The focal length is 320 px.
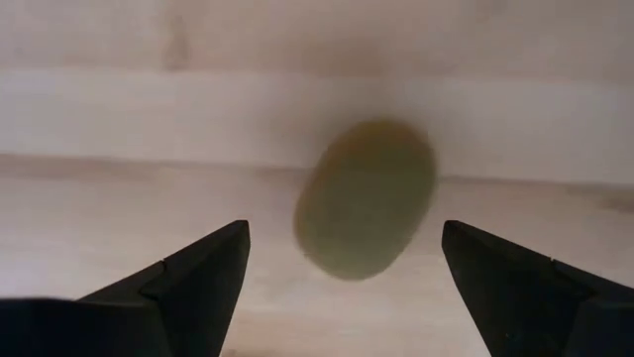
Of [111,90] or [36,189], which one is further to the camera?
[36,189]

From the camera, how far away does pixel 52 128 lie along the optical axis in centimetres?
17.4

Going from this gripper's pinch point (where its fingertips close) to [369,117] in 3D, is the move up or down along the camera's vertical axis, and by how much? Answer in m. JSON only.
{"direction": "up", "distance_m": 0.050}

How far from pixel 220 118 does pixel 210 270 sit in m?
0.104

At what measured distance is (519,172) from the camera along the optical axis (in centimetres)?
15.7

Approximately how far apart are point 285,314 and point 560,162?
0.171m

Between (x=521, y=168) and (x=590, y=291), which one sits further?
(x=521, y=168)

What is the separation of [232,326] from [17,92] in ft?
0.588

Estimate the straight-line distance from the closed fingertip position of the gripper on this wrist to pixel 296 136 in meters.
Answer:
0.071

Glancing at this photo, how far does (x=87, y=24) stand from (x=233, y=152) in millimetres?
92

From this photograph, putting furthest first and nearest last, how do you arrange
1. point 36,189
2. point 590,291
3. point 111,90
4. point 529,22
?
point 36,189 > point 111,90 > point 529,22 > point 590,291

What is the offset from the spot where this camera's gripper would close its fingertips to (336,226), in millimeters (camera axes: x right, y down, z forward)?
(-1, 6, 67)

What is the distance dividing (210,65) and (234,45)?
0.016m

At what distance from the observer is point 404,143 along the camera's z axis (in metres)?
0.158

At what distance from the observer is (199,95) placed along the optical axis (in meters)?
0.161

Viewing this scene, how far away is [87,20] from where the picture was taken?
154 millimetres

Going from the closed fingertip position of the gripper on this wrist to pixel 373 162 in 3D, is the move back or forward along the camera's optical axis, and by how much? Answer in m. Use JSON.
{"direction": "forward", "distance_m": 0.053}

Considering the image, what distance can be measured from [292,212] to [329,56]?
0.082 metres

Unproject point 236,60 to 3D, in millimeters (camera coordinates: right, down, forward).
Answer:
(-40, -58, 154)

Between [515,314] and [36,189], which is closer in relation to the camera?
[515,314]

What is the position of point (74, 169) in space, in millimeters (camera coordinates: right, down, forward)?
(-139, -7, 181)

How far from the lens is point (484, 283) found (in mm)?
84

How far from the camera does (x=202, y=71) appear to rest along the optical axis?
0.157m

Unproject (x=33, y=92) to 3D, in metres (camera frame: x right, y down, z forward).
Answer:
(-0.152, -0.047, 0.168)

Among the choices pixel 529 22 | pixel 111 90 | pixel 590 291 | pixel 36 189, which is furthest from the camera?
pixel 36 189

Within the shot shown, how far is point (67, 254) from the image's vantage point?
0.200m

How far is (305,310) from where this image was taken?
0.196 metres
